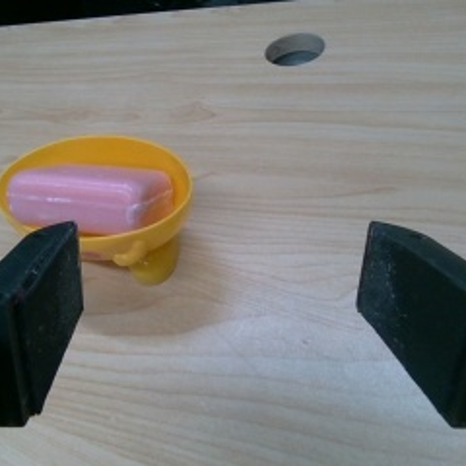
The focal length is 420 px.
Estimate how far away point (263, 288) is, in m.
0.229
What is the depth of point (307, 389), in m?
0.193
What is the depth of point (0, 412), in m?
0.072
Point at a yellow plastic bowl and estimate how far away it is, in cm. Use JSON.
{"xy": [142, 249], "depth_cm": 21.3}
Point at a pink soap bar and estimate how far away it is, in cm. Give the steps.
Position in the image: (113, 199)
Edges: (8, 199), (171, 199)
Size in pixels = 171 − 8 = 163 px
Real size ≈ 8.5 cm
Depth = focal length × real size / size in pixels = 420 × 8.5 / 163 = 21.9 cm
